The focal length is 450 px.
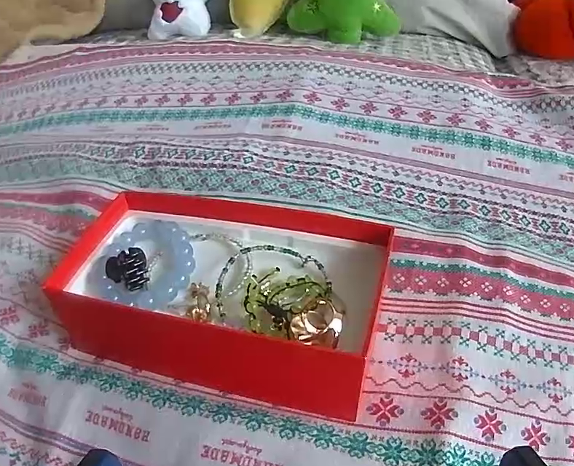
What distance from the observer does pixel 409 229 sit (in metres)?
0.31

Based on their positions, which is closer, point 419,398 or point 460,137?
point 419,398

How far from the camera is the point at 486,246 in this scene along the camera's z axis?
0.971 feet

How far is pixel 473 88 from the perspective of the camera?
1.428ft

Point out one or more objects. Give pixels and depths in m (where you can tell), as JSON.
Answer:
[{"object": "patterned bedspread", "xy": [529, 263], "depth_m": 0.281}, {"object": "pale blue bead bracelet", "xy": [175, 249]}]

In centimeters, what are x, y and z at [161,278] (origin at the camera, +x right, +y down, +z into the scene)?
(-7.0, 2.4, 24.1)

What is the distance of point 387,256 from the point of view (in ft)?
0.73

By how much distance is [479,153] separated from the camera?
0.38 m

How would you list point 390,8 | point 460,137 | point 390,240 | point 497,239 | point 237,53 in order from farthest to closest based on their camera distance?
point 390,8
point 237,53
point 460,137
point 497,239
point 390,240

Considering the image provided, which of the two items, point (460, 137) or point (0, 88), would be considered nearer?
point (460, 137)

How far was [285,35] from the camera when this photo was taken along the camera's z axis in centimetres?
66.3

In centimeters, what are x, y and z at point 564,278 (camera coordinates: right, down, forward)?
(19.2, 2.4, 27.0)

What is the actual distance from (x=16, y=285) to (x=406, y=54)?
0.55 m

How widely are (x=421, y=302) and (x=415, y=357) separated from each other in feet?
0.14

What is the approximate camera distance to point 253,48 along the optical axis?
1.700ft

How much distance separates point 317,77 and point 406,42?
0.29 metres

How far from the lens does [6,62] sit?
0.60 m

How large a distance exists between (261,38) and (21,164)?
403 millimetres
